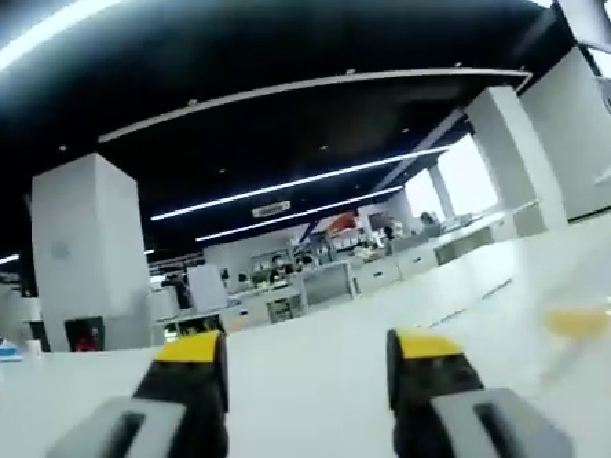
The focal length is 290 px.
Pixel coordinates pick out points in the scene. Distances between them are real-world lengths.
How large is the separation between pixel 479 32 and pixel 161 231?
597.0 cm

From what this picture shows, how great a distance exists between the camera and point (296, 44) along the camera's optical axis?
2.168 metres

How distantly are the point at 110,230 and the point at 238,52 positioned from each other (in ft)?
6.966

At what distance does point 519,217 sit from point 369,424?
4499 millimetres

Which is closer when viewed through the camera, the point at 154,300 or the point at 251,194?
the point at 154,300

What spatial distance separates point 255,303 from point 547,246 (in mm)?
2146

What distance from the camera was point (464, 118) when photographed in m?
4.478

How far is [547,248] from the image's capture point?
0.586 metres

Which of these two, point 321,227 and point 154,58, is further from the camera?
point 321,227

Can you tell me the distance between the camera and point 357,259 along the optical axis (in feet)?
10.998

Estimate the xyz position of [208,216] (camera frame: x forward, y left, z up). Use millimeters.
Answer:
(4992, 1732, 201)

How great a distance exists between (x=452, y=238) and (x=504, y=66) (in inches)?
106.85

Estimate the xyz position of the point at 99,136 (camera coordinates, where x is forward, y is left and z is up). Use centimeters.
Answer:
(237.5, 217.1, 90.9)

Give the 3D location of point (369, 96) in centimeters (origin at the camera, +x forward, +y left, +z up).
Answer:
(323.4, -79.3, 160.3)

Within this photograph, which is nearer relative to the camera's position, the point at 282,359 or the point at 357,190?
the point at 282,359

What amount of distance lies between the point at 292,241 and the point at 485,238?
3363 mm

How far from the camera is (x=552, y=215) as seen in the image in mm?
3047

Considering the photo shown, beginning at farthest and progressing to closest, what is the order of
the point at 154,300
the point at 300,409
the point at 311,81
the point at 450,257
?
the point at 450,257, the point at 311,81, the point at 154,300, the point at 300,409

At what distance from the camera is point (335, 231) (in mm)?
5063

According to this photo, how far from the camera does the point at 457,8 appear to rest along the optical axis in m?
1.944

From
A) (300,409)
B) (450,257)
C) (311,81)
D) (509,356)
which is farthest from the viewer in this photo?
(450,257)

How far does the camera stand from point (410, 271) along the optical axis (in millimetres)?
2446

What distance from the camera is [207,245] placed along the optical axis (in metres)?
5.272
